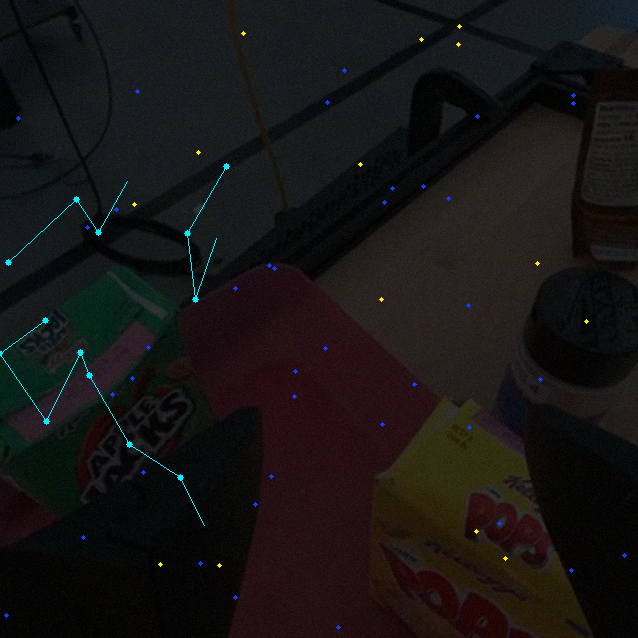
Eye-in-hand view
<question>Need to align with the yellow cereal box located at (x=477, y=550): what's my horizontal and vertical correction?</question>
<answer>2.7 centimeters right; 5.2 centimeters down</answer>
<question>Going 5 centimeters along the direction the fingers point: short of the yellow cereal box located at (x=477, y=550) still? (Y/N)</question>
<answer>N</answer>
